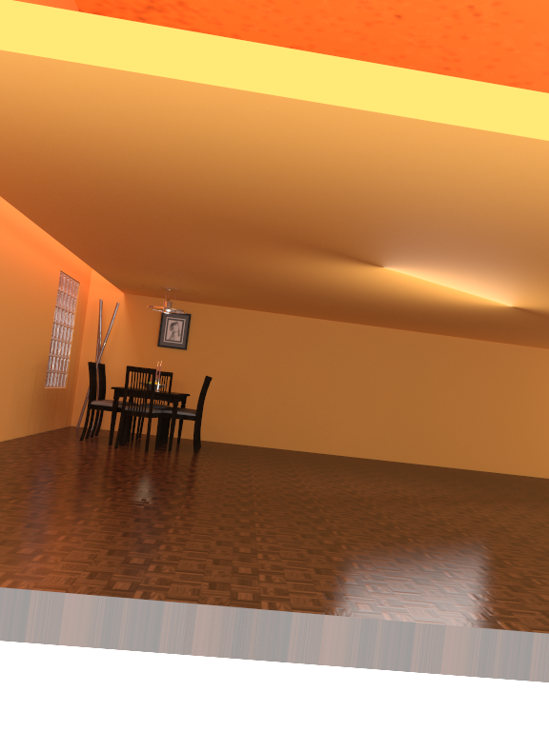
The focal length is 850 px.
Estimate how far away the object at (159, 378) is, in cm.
872.2
